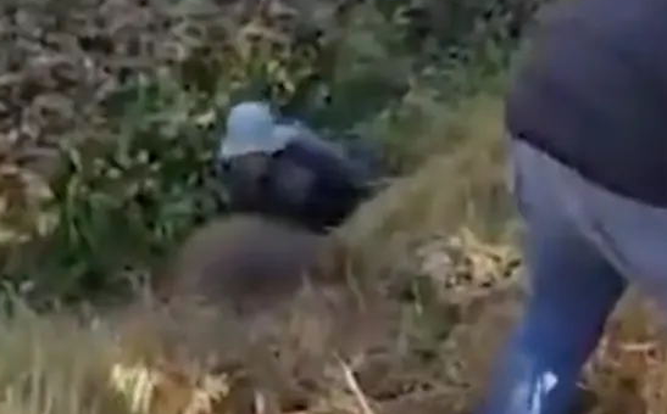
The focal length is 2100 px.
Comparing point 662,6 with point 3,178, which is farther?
point 3,178

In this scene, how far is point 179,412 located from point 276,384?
0.45 ft

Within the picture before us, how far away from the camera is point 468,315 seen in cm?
287

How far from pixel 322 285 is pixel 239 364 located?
0.37m

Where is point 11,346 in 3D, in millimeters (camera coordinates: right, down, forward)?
(-429, 186, 2812)

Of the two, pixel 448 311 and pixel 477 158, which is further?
pixel 477 158

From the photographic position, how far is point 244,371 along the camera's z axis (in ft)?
8.87

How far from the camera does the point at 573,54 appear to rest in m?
1.89

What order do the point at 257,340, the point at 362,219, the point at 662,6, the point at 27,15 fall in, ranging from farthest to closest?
1. the point at 27,15
2. the point at 362,219
3. the point at 257,340
4. the point at 662,6

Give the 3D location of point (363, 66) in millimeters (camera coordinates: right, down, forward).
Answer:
(60, -275, 4110)

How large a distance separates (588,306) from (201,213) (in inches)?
61.7

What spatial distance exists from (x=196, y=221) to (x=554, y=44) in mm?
1779

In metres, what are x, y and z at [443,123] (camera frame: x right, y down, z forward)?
(0.20, -0.15, 3.77)

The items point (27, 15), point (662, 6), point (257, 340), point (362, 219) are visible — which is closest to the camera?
point (662, 6)

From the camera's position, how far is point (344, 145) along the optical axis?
3771 millimetres

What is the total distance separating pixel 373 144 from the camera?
3.81 meters

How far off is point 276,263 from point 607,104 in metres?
1.36

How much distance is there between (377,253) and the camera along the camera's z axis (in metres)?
3.14

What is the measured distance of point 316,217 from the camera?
351cm

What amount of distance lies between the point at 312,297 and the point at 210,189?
2.45 feet

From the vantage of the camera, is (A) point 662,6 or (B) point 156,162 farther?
(B) point 156,162

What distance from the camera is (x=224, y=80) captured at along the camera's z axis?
403 cm

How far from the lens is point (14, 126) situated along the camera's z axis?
3.80 m
